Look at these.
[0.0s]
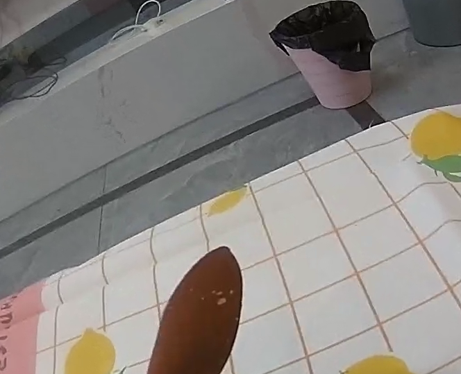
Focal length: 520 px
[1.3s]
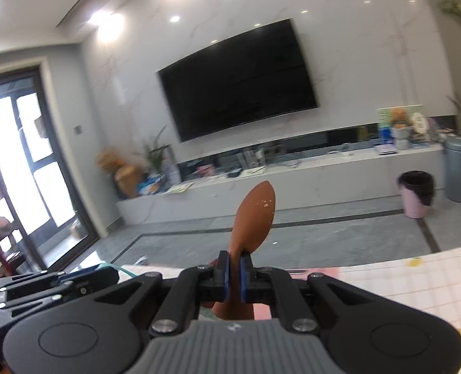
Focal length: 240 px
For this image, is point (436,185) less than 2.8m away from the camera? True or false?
True.
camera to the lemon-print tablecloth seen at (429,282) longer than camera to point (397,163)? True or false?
False.
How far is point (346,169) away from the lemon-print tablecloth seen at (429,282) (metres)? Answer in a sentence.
That's roughly 1.21m.
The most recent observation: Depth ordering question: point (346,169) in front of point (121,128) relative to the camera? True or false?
True.
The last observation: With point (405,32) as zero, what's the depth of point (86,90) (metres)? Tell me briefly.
1.24m.
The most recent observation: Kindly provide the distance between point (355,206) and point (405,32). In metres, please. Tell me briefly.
Around 1.39m.
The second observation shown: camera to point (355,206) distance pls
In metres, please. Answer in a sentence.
It's roughly 1.44m from the lens.
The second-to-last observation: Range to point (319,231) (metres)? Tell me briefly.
Close to 0.38m.
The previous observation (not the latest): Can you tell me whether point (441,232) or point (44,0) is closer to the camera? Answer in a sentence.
Point (441,232) is nearer the lens.
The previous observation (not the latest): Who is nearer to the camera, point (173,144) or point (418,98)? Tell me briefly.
Closer: point (418,98)
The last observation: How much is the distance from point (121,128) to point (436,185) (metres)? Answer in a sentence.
The distance is about 2.92m.
